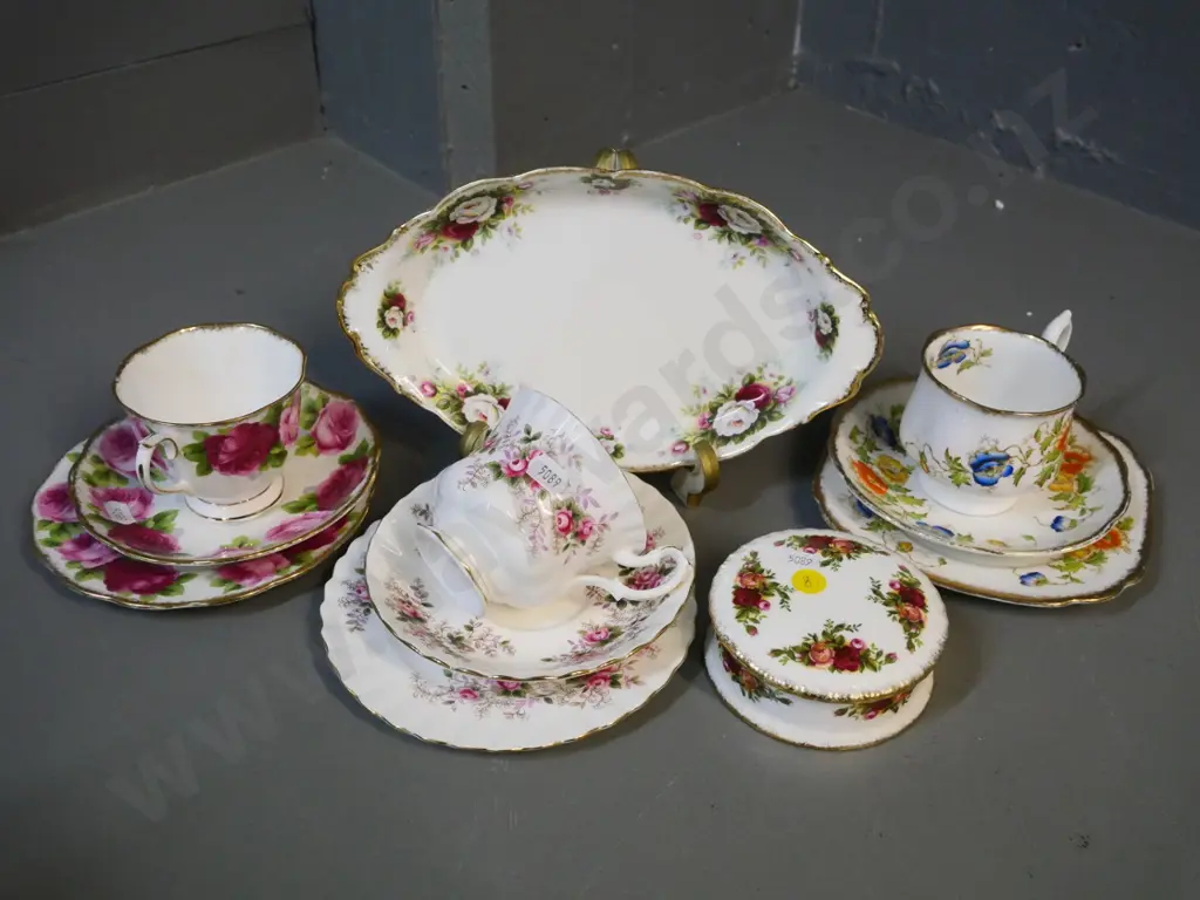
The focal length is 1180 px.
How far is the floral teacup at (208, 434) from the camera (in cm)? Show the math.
Endpoints: (216, 323), (217, 520)
Actual span ≈ 9.1 cm
Span in the image = √((217 − 216)² + (520 − 323)²) = 197 px
Depth = focal length × actual span / span in the image = 1180 × 9.1 / 197 = 54.5 cm
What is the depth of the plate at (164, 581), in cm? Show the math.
Endpoints: (30, 506), (346, 543)
Actual span ≈ 15.2 cm
Span in the image = √((346 − 30)² + (543 − 506)²) = 318 px
Depth = focal length × actual span / span in the image = 1180 × 15.2 / 318 = 56.4 cm
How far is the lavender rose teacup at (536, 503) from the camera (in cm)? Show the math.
Endpoints: (514, 394), (677, 587)
Actual span ≈ 10.4 cm
Span in the image = √((677 − 514)² + (587 − 394)²) = 253 px
Depth = focal length × actual span / span in the image = 1180 × 10.4 / 253 = 48.5 cm
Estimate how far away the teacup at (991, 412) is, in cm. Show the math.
Endpoints: (987, 324), (987, 515)
Actual span ≈ 9.1 cm
Span in the image = 515 − 324 = 191 px
Depth = focal length × actual span / span in the image = 1180 × 9.1 / 191 = 56.2 cm
